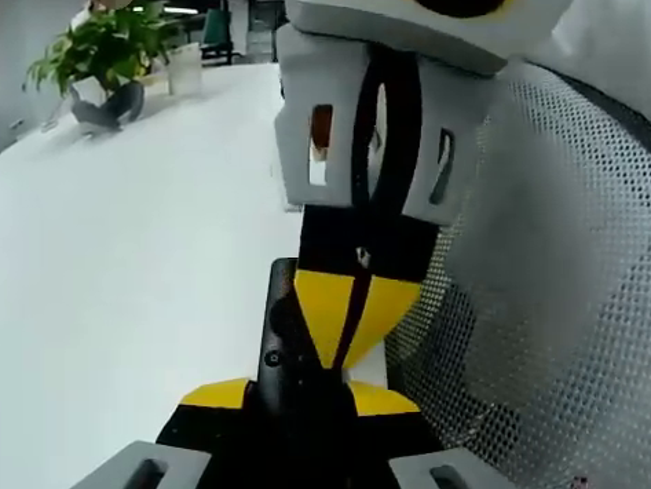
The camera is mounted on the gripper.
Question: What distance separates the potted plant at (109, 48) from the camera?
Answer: Estimated at 38.0cm.

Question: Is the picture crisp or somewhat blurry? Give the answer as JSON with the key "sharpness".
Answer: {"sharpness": "somewhat blurry"}

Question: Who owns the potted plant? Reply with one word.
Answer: Unknown

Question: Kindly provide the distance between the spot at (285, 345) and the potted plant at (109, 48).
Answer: approx 67.9cm

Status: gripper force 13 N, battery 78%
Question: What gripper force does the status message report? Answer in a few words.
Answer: 13 N

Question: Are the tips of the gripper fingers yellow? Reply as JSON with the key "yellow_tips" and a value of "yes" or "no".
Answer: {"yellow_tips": "yes"}

